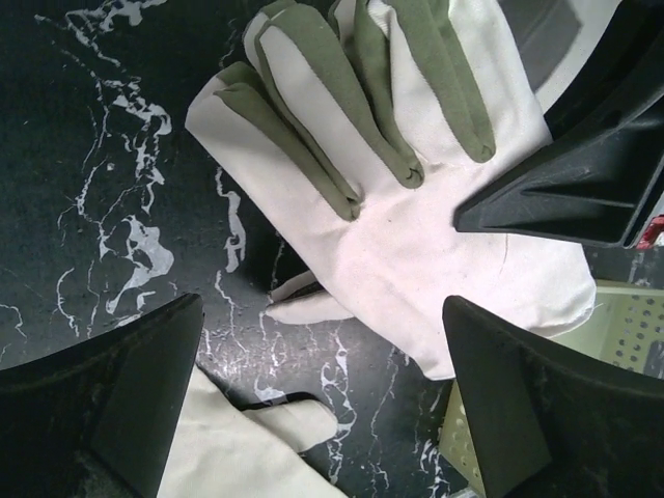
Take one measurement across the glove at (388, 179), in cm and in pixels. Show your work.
Real size ≈ 13.6 cm
Edges: (274, 225), (543, 118)
Size in the image = √((543 - 274)² + (225 - 118)²) = 289 px
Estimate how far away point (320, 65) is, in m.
0.158
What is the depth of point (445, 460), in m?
0.422
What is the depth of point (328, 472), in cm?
34.7
